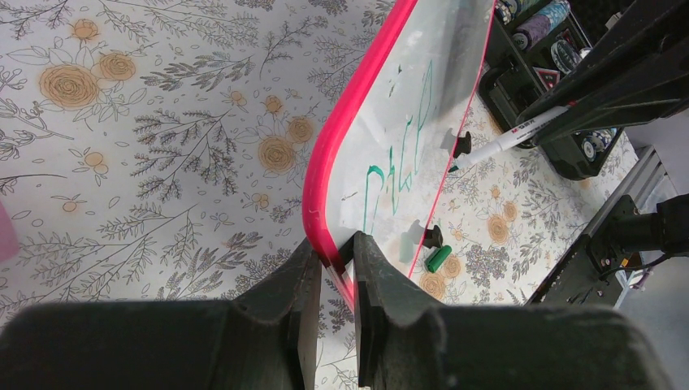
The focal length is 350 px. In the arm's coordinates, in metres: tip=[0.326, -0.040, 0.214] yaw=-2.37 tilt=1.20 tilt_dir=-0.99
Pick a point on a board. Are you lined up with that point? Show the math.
Board: pixel (348, 202)
Going straight down, the gripper lands at: (341, 242)
Gap right in the image ≈ -0.009 m
Gap up in the image ≈ 0.011 m
Image right, in the arm's axes = (cos(yaw), sin(yaw)) = (cos(-2.37), sin(-2.37)) = (-0.717, -0.697)
Image up, in the arm's axes = (-sin(yaw), cos(yaw)) = (0.697, -0.717)
Move = gap right · image right + gap up · image up = -0.009 · (-0.717, -0.697) + 0.011 · (0.697, -0.717) = (0.014, -0.002) m
Target = tip + move = (0.326, -0.040) + (0.014, -0.002) = (0.340, -0.042) m
Distance to move = √(0.014² + (-0.002)²) = 0.014 m
Lined up (within 0.02 m)? 0.014 < 0.02, so yes
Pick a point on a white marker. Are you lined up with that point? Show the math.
White marker: pixel (530, 127)
Going straight down, the gripper lands at: (341, 242)
Gap right in the image ≈ 0.127 m
Gap up in the image ≈ 0.080 m
Image right, in the arm's axes = (cos(yaw), sin(yaw)) = (cos(-2.37), sin(-2.37)) = (-0.717, -0.697)
Image up, in the arm's axes = (-sin(yaw), cos(yaw)) = (0.697, -0.717)
Move = gap right · image right + gap up · image up = 0.127 · (-0.717, -0.697) + 0.080 · (0.697, -0.717) = (-0.035, -0.146) m
Target = tip + move = (0.326, -0.040) + (-0.035, -0.146) = (0.291, -0.186) m
Distance to move = √((-0.035)² + (-0.146)²) = 0.150 m
Lined up (within 0.02 m)? 0.150 ≥ 0.02, so no
